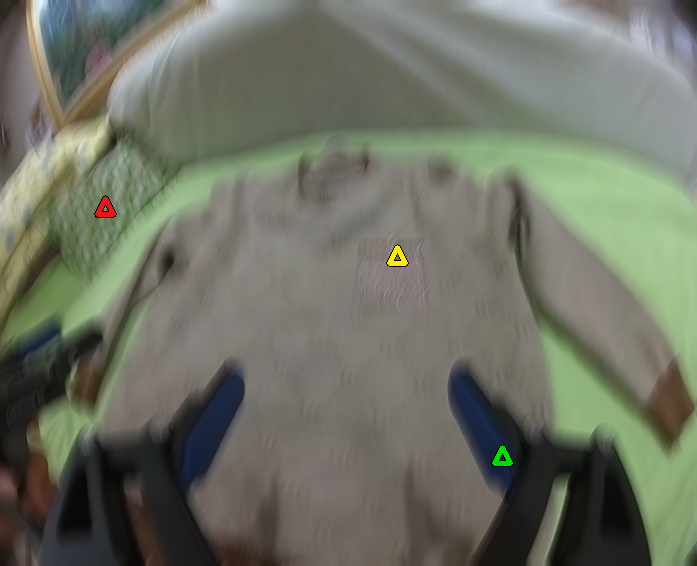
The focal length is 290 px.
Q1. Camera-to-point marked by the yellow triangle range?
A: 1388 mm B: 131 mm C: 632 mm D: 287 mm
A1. D: 287 mm

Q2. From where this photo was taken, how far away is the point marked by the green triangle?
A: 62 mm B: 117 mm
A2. A: 62 mm

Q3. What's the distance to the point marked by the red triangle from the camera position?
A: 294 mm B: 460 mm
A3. B: 460 mm

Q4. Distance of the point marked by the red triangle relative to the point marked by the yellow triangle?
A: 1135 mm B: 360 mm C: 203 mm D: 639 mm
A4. D: 639 mm

